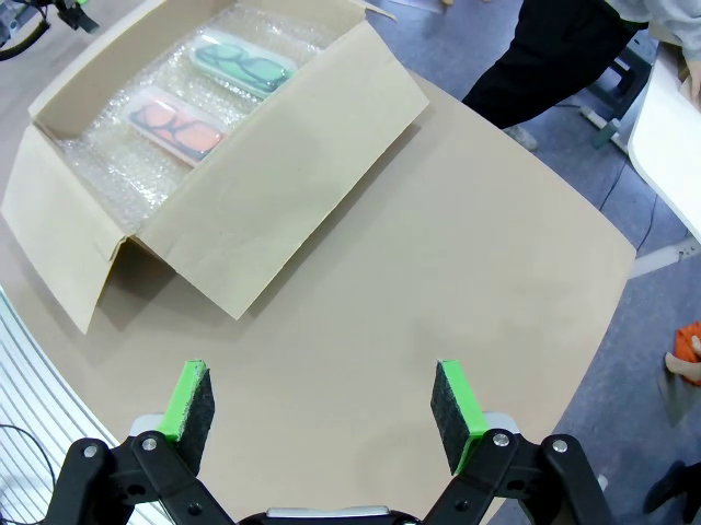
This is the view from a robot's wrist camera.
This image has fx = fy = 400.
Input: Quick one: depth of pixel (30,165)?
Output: 342 mm.
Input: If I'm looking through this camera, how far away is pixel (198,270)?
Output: 351 mm.
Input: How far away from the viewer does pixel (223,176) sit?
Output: 348 mm.
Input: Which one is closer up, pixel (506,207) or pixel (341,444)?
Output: Pixel (341,444).
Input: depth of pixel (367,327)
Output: 409 mm.
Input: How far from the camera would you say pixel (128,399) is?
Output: 376 mm.
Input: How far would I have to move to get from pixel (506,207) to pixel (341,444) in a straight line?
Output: 331 mm.
